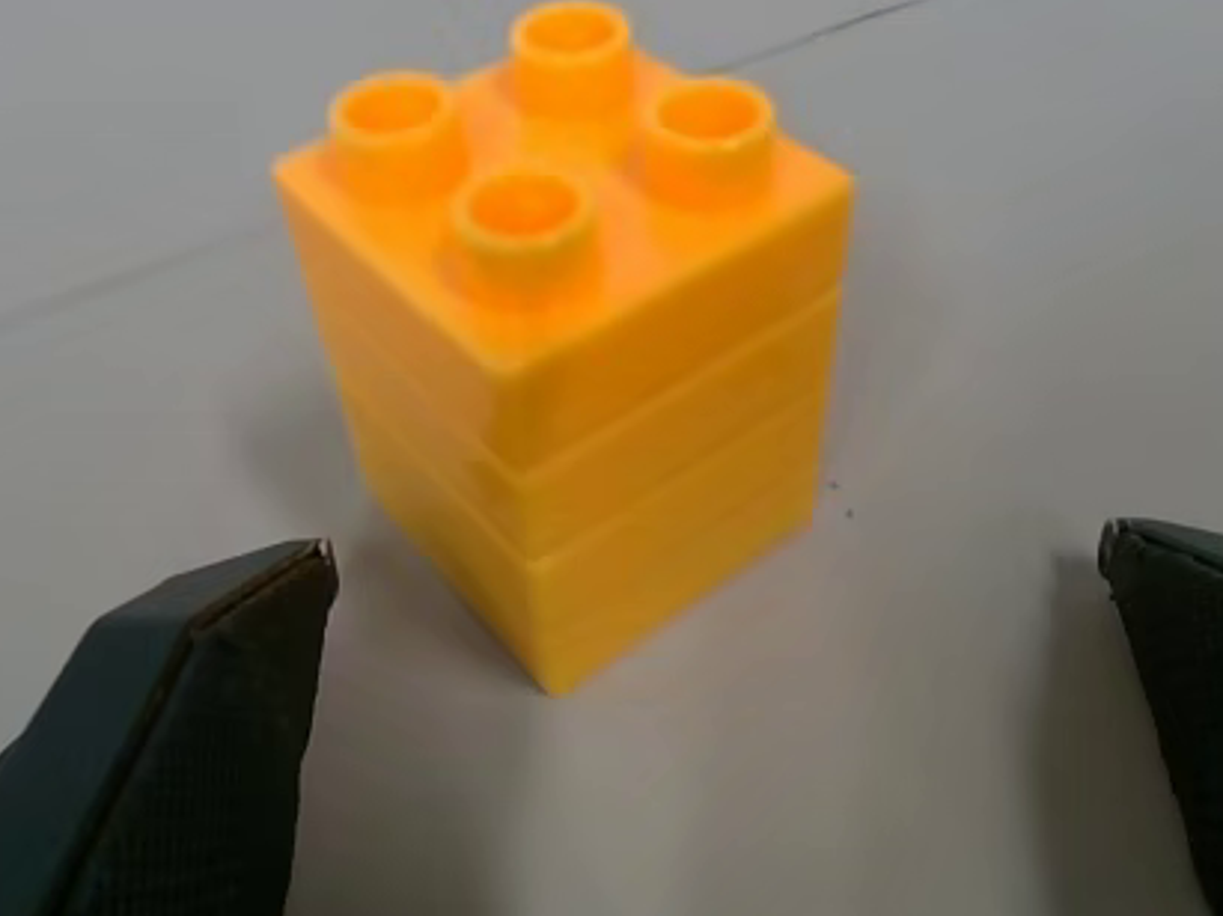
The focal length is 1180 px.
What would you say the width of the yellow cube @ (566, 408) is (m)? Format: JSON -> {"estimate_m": 0.047}
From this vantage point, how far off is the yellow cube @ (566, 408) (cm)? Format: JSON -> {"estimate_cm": 8.2}
